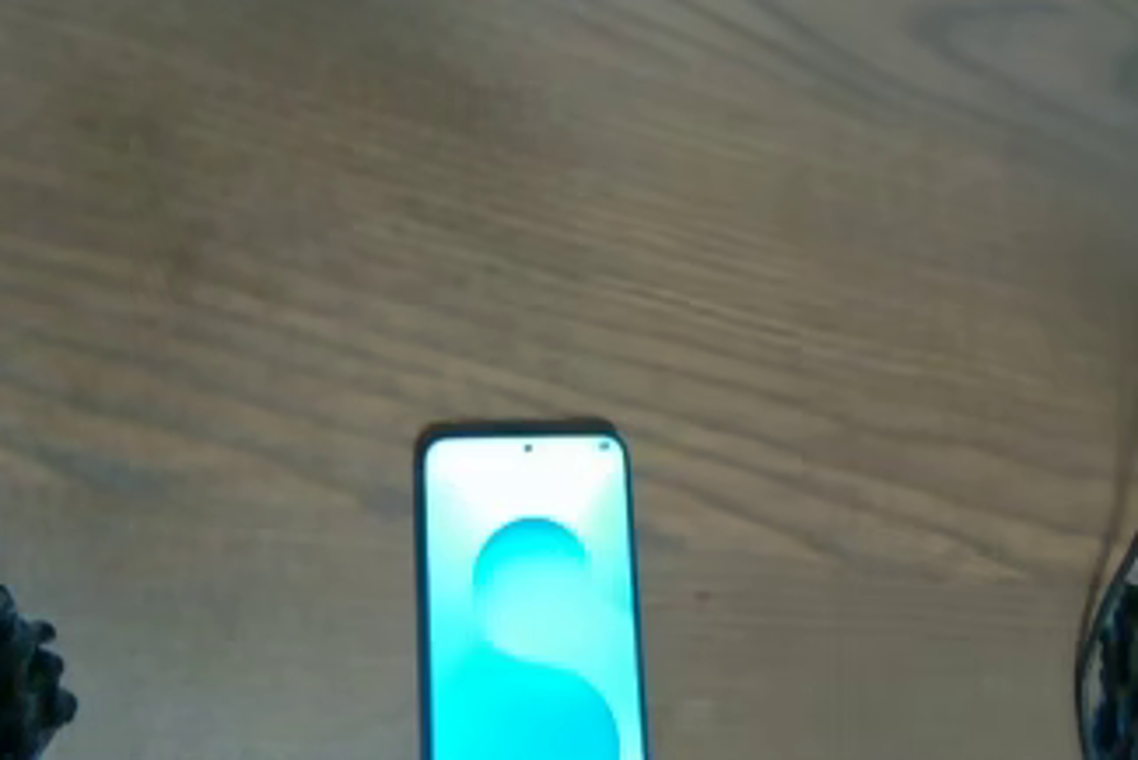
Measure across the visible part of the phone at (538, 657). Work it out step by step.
Actual span ≈ 7.3 cm
Edges: (423, 660), (640, 655)
Span in pixels = √((640 - 423)² + (660 - 655)²) = 217 px
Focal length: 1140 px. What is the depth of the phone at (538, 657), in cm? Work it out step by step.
Distance from the camera = focal length × actual span / span in pixels = 1140 × 7.3 / 217 = 38.4 cm
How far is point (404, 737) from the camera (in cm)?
34.7
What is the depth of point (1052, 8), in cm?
57.2
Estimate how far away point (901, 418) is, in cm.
46.4
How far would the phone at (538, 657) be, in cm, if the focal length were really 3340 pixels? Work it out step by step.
Distance from the camera = focal length × actual span / span in pixels = 3340 × 7.3 / 217 = 112.4 cm
